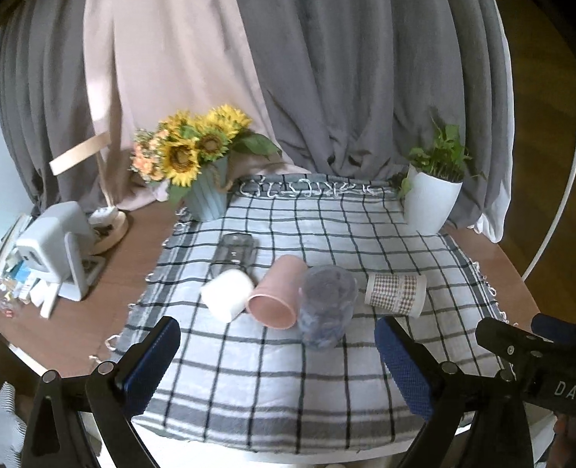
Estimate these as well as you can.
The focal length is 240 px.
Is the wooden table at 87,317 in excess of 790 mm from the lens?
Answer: nope
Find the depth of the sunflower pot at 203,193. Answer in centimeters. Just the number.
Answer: 50.5
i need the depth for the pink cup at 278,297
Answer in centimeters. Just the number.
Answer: 29.5
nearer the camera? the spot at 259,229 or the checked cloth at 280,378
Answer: checked cloth at 280,378
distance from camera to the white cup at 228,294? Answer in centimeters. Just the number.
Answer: 31.6
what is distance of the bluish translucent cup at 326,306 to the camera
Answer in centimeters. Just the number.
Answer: 23.8
